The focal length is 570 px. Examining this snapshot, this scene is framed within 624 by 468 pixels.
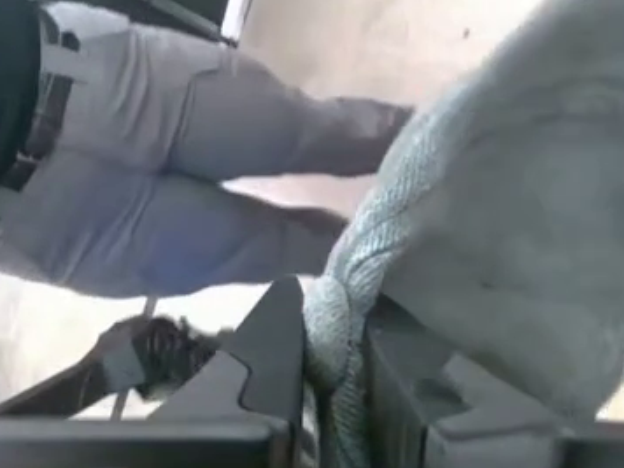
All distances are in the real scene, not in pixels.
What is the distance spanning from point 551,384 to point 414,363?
100mm

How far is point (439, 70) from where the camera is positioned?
1.70m

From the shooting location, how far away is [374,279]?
0.09m

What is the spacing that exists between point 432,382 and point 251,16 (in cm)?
262.5

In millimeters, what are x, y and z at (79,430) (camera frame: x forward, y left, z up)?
(36, 15, -13)

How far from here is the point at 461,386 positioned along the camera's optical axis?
6.6 cm

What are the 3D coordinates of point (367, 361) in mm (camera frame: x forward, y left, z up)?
(86, -8, -19)

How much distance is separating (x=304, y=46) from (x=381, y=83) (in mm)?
474

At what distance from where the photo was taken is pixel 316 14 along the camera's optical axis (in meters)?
2.16

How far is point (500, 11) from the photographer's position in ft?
5.19

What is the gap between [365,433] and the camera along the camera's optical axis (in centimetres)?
8.7

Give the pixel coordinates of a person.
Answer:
(27, 130)

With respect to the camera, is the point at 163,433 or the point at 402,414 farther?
the point at 402,414

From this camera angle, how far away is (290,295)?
9.3 centimetres

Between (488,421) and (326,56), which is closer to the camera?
(488,421)

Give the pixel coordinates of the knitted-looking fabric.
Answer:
(589, 202)

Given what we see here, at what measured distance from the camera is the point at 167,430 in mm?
35
